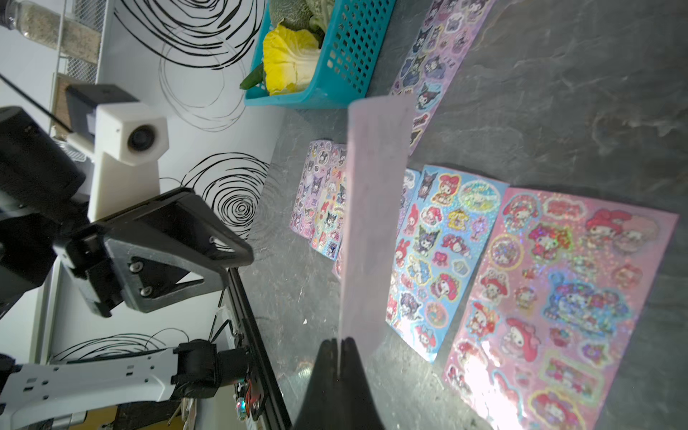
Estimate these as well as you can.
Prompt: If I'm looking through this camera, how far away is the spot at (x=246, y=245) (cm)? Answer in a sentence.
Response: It's about 19.7 centimeters away.

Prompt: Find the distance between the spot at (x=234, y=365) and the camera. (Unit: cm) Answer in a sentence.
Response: I'd estimate 49.8 centimeters.

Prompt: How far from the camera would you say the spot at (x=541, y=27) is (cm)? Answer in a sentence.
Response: I'd say 20.4 centimeters.

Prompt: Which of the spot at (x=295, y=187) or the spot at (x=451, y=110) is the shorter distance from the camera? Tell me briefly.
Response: the spot at (x=451, y=110)

